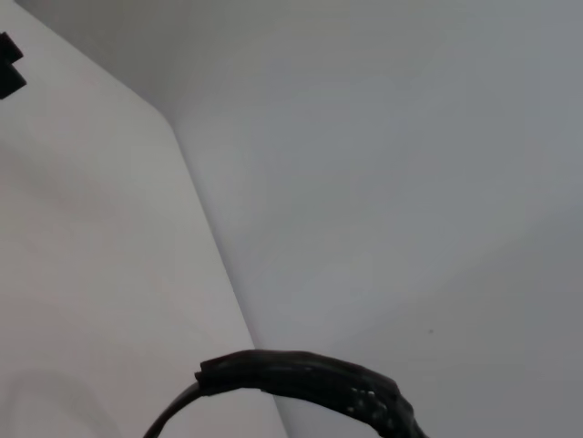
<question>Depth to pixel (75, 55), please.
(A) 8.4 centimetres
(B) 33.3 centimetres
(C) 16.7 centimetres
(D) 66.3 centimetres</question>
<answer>(D) 66.3 centimetres</answer>
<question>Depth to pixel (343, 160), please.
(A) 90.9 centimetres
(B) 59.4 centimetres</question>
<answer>(B) 59.4 centimetres</answer>
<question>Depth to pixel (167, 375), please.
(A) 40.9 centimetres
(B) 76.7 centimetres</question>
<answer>(A) 40.9 centimetres</answer>
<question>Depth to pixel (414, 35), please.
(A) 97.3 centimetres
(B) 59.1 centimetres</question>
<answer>(B) 59.1 centimetres</answer>
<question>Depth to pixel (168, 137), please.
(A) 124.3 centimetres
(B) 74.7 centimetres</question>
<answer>(B) 74.7 centimetres</answer>
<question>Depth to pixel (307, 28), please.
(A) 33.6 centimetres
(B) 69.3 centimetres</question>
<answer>(B) 69.3 centimetres</answer>
